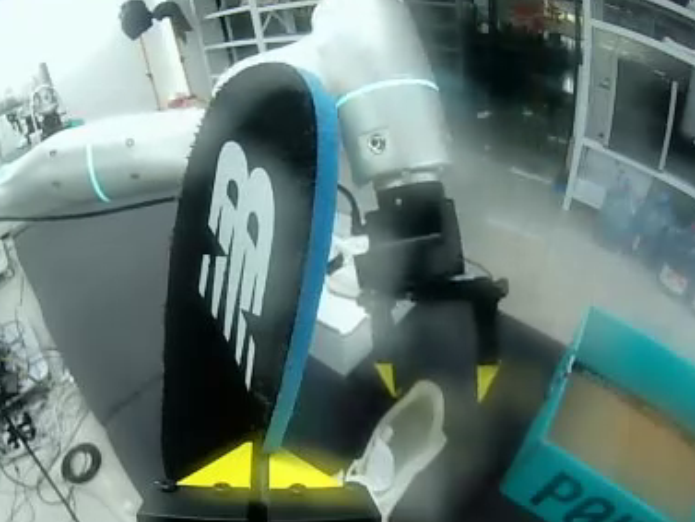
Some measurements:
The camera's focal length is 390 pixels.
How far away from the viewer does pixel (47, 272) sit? Around 37.6 inches.
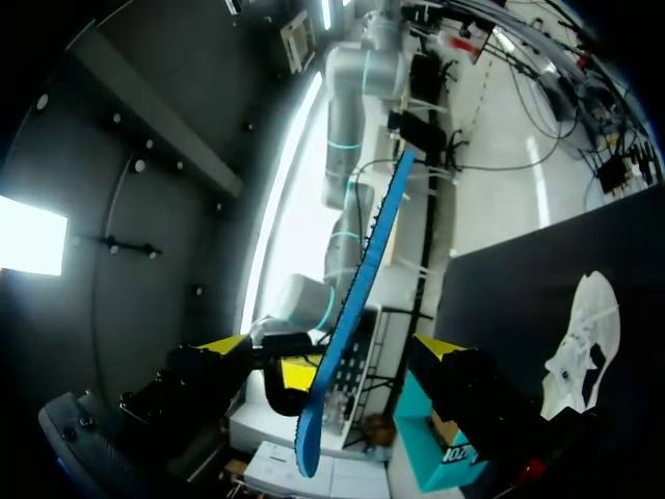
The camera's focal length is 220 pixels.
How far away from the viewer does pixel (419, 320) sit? Around 118.5 inches.
